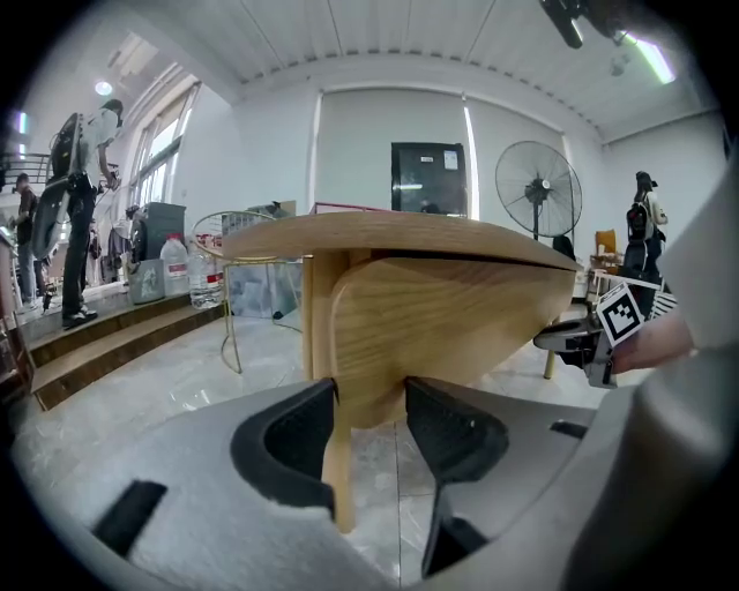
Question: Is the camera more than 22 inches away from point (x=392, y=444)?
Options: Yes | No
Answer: No

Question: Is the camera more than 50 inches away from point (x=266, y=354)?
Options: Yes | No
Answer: No

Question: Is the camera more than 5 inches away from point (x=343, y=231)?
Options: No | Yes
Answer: No

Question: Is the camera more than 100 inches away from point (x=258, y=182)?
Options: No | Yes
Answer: No

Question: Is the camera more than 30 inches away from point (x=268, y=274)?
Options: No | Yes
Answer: Yes

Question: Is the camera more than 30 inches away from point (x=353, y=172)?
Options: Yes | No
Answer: Yes

